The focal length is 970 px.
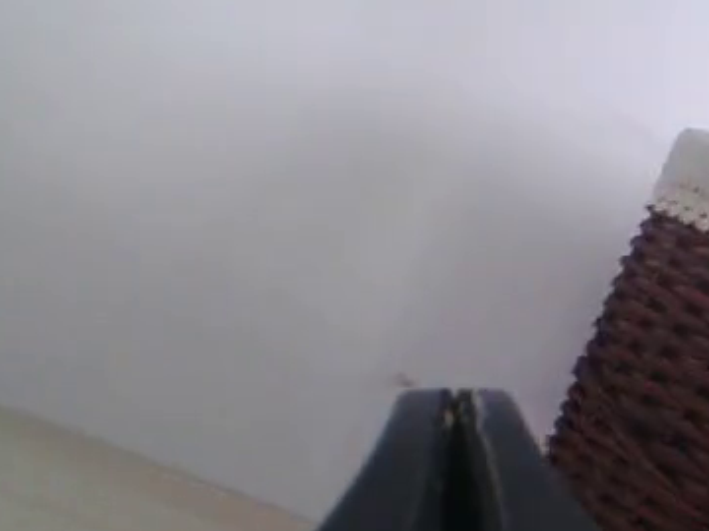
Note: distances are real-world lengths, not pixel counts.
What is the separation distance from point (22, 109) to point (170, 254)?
129mm

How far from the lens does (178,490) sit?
0.690 m

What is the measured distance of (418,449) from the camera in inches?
3.91

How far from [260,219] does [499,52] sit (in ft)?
0.631

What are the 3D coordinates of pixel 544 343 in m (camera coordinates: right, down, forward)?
(0.135, 0.055, 0.683)

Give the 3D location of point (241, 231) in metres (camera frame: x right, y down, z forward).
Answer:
(-0.075, -0.023, 0.654)

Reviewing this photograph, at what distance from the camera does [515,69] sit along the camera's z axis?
2.047 feet

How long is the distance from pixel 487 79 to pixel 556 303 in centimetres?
16.6

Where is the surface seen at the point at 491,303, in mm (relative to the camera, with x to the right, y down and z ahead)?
(95, 27, 672)

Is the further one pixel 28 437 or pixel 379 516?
pixel 28 437

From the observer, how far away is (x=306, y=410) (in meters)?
0.692

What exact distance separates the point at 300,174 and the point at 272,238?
48 millimetres

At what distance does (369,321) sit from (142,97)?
210 millimetres

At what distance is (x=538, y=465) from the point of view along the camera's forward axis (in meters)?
0.096

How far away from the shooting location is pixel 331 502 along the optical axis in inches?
27.99

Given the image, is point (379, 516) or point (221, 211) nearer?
point (379, 516)

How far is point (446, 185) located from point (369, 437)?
0.622 feet

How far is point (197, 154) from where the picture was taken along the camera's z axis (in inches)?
25.21

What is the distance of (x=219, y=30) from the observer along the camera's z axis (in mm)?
619

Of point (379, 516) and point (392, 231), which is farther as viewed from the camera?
point (392, 231)

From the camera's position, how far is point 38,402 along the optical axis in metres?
0.687
